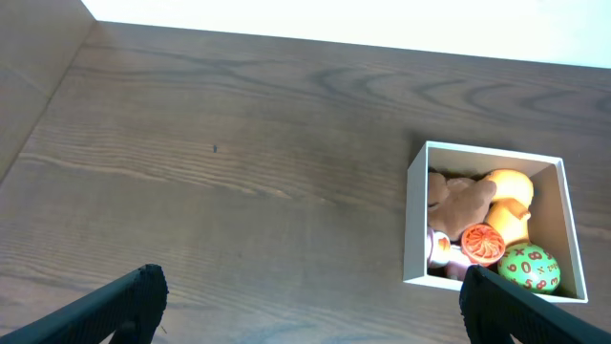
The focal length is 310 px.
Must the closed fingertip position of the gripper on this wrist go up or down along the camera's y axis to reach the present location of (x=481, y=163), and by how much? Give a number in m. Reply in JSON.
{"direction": "up", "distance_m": 0.046}

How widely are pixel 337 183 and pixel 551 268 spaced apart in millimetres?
304

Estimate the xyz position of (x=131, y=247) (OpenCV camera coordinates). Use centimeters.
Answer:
(-28.2, 12.1, 49.3)

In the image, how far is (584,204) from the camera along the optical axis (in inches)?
19.65

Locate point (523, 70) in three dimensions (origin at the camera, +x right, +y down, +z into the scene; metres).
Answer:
(0.428, -0.202, 0.607)

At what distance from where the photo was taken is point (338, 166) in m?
0.537

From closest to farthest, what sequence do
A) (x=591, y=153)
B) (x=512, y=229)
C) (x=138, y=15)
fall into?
(x=512, y=229)
(x=591, y=153)
(x=138, y=15)

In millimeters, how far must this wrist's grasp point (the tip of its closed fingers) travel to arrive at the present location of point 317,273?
393

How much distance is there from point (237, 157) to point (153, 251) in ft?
0.669

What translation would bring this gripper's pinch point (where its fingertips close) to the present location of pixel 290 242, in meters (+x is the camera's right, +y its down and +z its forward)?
(-0.025, 0.076, 0.394)

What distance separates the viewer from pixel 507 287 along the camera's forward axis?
0.077 meters

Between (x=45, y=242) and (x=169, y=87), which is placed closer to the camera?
(x=45, y=242)

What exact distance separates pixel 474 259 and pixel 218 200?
0.392 meters

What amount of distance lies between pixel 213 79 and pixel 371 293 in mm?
488

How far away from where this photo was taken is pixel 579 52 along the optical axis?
582 mm

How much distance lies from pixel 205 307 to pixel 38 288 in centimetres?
26.6

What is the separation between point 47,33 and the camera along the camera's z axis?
58.8 cm

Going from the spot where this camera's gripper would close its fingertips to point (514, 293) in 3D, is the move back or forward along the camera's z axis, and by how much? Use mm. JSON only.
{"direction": "back", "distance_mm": 21}

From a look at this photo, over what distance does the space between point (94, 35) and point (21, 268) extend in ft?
1.611

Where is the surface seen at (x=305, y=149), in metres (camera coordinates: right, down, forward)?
(-0.003, -0.040, 0.552)

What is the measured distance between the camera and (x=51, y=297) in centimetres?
46.7

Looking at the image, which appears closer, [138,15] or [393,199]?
[393,199]

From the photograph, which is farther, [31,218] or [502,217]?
[31,218]

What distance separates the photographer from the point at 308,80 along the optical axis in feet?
2.001

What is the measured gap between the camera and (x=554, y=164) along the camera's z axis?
1.383ft

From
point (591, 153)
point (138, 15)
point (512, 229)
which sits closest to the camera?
point (512, 229)

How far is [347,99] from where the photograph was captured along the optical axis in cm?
59.0
